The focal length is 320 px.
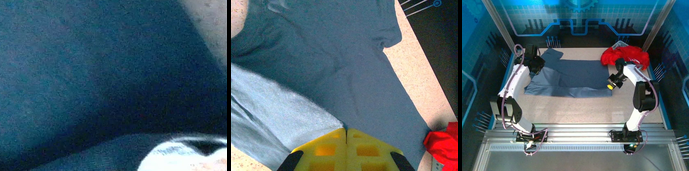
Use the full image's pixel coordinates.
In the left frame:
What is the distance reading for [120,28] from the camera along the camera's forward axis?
0.13 m

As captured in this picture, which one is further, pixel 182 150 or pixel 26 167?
pixel 26 167

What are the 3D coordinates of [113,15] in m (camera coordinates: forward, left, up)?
(0.130, 0.000, 0.028)

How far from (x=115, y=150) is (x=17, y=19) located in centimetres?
7.4

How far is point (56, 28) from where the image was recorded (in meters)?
0.14

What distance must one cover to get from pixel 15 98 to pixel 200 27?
0.10m

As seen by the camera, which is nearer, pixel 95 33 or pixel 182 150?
pixel 95 33

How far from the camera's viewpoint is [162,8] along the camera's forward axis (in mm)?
124

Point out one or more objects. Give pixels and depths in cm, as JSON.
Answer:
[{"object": "blue cloth", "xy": [11, 19], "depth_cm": 14.3}]

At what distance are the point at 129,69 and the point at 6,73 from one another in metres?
0.06

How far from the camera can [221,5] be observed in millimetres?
118

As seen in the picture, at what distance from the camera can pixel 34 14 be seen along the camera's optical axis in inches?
5.45

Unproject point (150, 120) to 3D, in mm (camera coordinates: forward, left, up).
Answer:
(155, -18, -17)

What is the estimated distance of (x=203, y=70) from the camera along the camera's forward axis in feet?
0.45

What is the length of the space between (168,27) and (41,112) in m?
0.08

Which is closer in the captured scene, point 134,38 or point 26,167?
point 134,38

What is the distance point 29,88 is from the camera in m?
0.16

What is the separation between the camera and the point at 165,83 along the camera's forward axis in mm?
143
